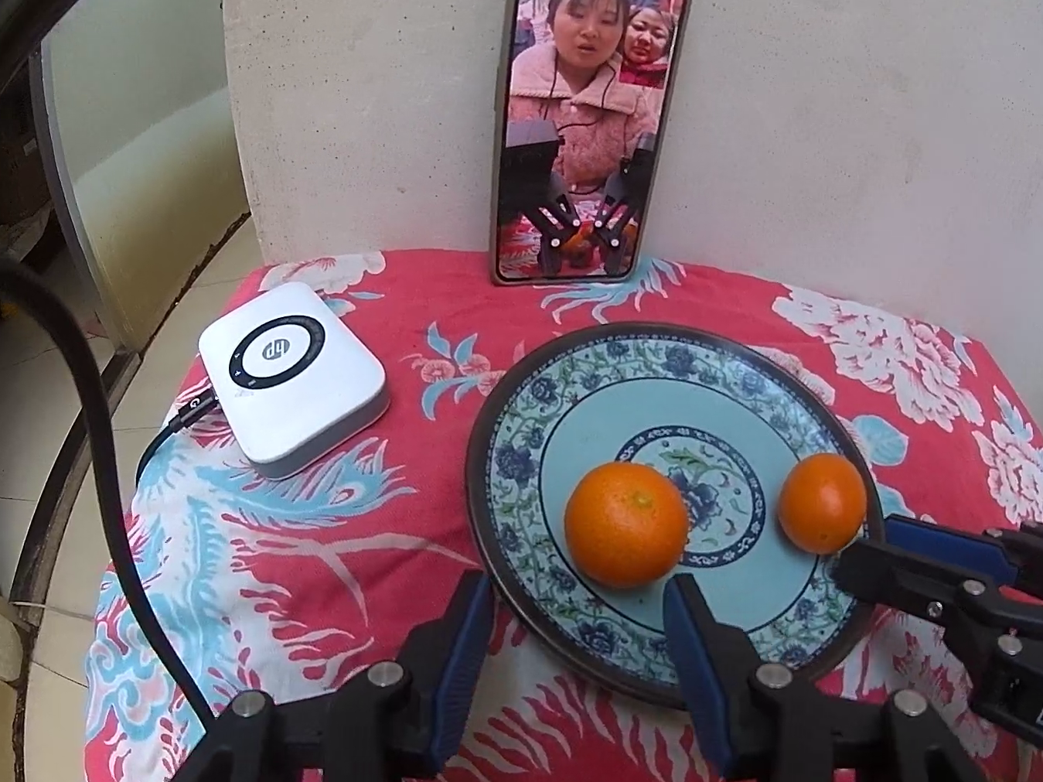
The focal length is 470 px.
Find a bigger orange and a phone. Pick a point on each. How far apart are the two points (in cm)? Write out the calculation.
Bigger orange: pixel (626, 518), depth ≈ 11.6 cm
Phone: pixel (584, 179), depth ≈ 18.7 cm
Offset in the image plane ≈ 14.2 cm
Depth offset = 18.7 - 11.6 = 7.1 cm
Total distance = sqrt(offset in the image plane^2 + depth offset^2) = sqrt(14.2^2 + 7.1^2) = 15.9 cm
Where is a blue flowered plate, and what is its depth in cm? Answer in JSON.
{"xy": [686, 403], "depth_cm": 17.7}
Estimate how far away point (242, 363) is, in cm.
14.9
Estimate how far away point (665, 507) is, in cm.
11.9
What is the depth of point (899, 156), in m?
0.18
